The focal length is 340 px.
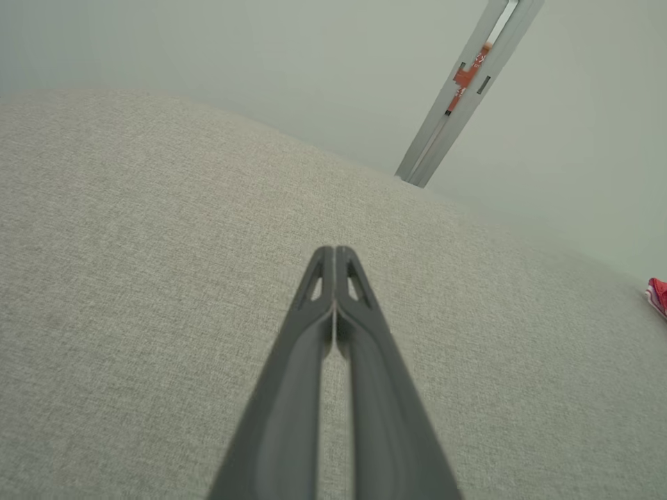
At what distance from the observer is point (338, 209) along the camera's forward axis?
1.085 feet

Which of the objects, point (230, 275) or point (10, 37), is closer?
point (230, 275)

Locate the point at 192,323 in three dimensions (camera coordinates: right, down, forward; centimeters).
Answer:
(-8.2, 4.3, 19.6)

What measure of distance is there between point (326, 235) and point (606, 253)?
2.887ft

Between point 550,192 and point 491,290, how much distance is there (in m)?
0.574

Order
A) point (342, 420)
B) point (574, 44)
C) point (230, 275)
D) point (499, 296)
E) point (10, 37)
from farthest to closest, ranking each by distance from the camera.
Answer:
point (10, 37)
point (574, 44)
point (499, 296)
point (230, 275)
point (342, 420)

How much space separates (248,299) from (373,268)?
0.364 ft

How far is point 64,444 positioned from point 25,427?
1.9cm

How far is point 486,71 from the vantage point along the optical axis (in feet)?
2.048

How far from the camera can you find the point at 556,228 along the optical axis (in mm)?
817

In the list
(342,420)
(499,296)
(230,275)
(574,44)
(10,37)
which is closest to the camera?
(342,420)

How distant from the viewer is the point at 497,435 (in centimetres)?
21.9

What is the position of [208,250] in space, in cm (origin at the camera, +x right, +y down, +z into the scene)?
(-8.8, 0.0, 23.7)

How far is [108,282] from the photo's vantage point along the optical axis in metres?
0.194

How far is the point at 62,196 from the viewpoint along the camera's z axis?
226 millimetres

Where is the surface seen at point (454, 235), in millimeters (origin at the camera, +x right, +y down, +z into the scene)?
(137, -17, 384)

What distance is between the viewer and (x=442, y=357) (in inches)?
9.67

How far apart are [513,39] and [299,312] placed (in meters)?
0.721

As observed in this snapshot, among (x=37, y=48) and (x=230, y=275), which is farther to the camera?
(x=37, y=48)

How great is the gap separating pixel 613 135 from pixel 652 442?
0.637 meters

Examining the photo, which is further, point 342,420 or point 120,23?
point 120,23

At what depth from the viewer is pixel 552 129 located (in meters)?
0.675

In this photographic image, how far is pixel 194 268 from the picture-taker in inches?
8.76
